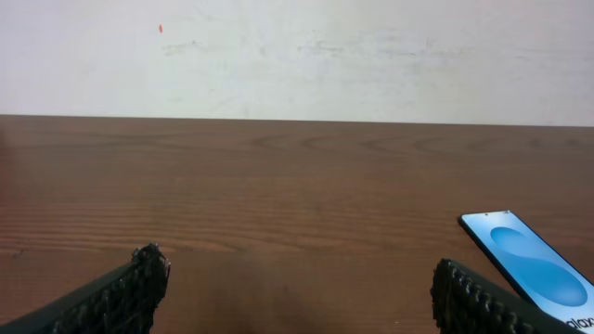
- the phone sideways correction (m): 0.24 to the right
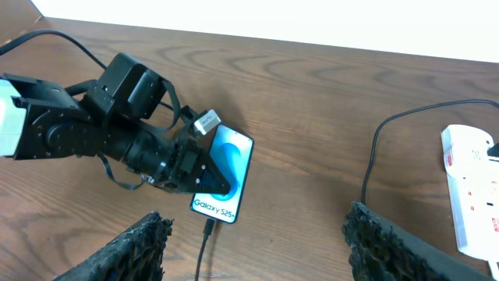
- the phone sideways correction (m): 0.03 to the left
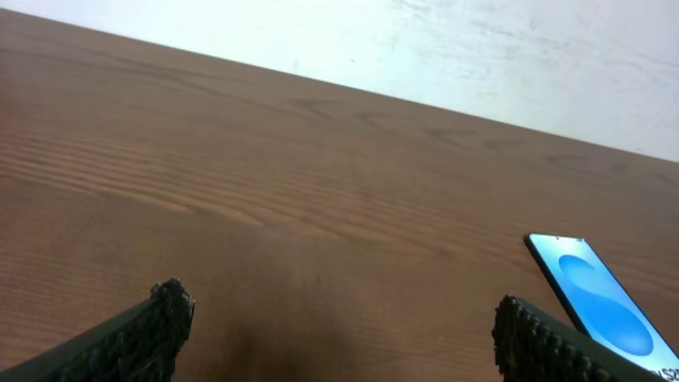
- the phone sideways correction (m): 0.23 to the right
